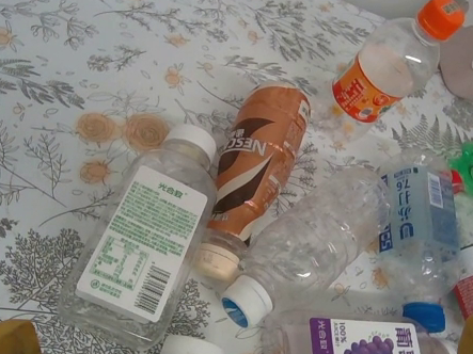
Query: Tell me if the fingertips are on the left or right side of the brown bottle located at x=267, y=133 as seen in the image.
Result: left
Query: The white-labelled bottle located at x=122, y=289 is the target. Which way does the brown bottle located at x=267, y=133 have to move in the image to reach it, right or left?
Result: left
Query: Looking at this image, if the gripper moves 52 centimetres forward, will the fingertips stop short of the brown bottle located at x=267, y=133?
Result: no
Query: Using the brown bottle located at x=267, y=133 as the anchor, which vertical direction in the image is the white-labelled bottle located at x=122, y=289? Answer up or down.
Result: down
